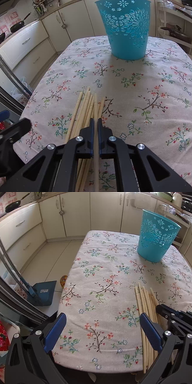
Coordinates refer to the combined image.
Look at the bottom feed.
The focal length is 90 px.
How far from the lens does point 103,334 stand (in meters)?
0.146

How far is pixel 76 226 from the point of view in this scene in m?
0.962

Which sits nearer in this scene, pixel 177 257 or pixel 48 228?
pixel 177 257

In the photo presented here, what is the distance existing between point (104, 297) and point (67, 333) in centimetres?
10.6

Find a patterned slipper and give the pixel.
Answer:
[63, 280]

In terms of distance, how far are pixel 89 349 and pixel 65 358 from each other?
51 millimetres

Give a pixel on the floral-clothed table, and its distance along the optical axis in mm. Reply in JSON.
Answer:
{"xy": [103, 275], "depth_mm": 226}

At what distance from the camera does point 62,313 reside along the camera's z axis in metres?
0.107

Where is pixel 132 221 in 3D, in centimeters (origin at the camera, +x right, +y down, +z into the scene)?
(40.1, -77.0, 77.7)

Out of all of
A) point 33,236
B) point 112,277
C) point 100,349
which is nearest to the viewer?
point 100,349

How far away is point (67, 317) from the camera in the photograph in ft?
0.537

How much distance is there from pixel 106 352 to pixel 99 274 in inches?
6.98

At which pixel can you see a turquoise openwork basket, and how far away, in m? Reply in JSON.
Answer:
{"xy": [156, 240], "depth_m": 0.188}

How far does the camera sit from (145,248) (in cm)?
23.6

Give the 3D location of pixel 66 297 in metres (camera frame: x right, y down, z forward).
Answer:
(-0.065, 0.020, 0.189)

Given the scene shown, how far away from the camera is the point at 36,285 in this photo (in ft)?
2.391

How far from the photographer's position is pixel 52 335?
2.82 inches

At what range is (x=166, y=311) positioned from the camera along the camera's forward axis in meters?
0.129

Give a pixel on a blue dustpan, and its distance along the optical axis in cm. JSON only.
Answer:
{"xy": [45, 294], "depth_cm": 65.8}

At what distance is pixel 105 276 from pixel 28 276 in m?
1.012

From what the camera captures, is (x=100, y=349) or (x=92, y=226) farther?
(x=92, y=226)
